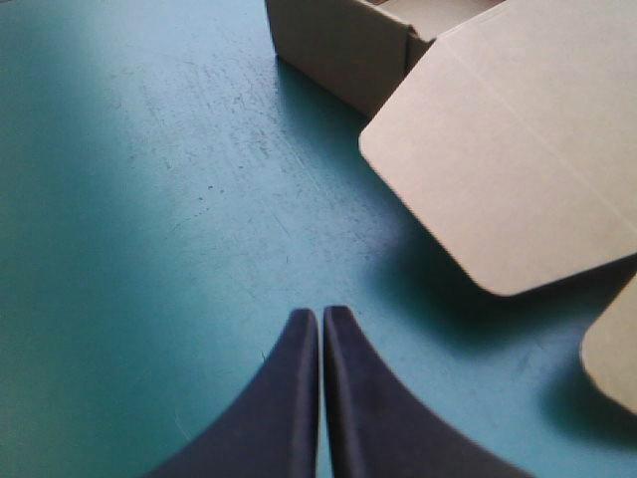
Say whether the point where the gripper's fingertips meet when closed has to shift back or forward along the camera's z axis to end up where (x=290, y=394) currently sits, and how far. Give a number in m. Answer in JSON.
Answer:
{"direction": "back", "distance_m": 0.041}

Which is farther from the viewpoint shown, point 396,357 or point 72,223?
point 72,223

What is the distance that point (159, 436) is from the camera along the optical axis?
260 millimetres

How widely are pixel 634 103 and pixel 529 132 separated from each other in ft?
0.146

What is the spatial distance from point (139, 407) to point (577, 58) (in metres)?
0.288

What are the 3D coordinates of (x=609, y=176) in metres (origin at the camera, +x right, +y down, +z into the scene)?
(0.132, -0.017, 0.222)

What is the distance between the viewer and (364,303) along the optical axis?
12.06 inches

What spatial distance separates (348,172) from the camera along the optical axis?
0.385 m

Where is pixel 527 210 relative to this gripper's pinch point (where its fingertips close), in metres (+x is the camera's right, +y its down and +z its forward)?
(0.099, -0.033, 0.114)

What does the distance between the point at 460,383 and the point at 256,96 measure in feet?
1.012

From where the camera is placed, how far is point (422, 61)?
0.910 ft

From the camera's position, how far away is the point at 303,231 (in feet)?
1.140

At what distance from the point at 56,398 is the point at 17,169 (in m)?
0.215

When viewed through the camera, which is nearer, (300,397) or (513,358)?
(300,397)

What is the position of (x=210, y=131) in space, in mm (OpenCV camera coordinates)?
(-90, -72, 427)

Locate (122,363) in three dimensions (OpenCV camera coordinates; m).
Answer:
(-0.111, 0.087, 0.288)

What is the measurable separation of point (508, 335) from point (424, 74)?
0.517 ft

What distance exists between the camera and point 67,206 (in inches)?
14.75

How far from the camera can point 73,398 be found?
27.6 centimetres

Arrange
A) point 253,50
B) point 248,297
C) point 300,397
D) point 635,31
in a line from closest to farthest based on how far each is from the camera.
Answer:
point 300,397 < point 635,31 < point 248,297 < point 253,50

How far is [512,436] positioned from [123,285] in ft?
0.806

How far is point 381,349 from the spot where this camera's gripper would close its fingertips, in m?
0.176

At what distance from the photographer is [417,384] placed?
0.890 feet

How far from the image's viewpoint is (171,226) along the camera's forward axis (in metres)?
0.356

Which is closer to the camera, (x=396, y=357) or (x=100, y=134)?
(x=396, y=357)

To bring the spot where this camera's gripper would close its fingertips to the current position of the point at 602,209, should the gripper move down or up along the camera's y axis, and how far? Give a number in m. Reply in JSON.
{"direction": "up", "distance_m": 0.034}

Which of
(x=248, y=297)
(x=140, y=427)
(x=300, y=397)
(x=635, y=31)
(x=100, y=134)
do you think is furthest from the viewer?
(x=100, y=134)
